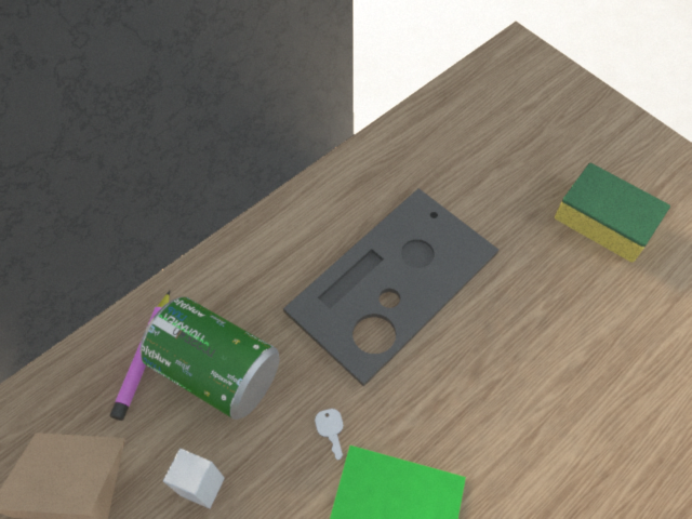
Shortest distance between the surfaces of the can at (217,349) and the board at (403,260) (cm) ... 5
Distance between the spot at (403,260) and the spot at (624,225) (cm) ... 23
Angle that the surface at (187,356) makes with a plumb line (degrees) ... 62
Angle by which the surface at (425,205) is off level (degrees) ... 0
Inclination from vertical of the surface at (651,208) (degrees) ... 90
